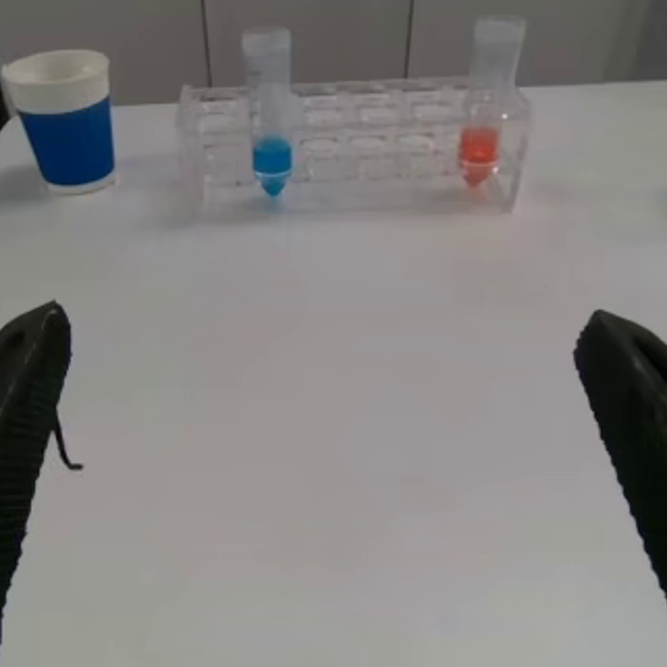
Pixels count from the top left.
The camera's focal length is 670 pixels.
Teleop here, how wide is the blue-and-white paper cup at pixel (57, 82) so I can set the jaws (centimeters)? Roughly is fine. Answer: 6 cm
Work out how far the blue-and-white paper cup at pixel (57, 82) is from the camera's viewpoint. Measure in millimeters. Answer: 468 mm
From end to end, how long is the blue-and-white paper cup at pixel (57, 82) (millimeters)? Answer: 105 mm
